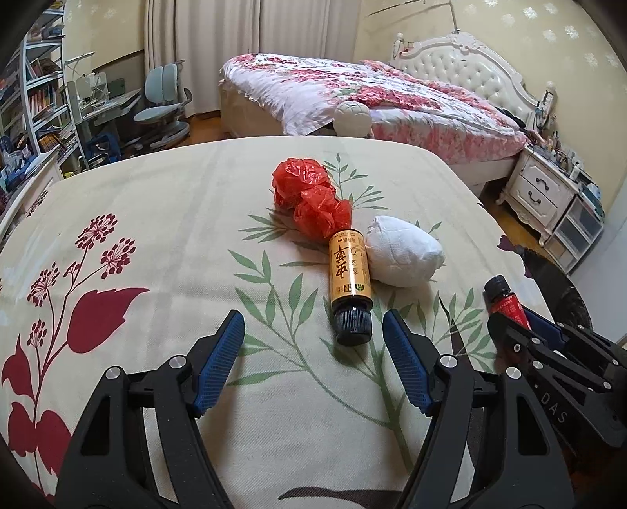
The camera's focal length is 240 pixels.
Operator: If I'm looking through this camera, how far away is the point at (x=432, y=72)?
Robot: 1791 mm
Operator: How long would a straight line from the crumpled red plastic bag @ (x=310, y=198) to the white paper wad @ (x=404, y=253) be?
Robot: 67 mm
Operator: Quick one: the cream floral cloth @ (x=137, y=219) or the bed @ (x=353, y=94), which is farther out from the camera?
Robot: The bed
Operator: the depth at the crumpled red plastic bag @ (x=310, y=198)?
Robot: 150 mm
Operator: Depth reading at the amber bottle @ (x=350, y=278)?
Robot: 132 mm
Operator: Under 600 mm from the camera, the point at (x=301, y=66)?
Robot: No
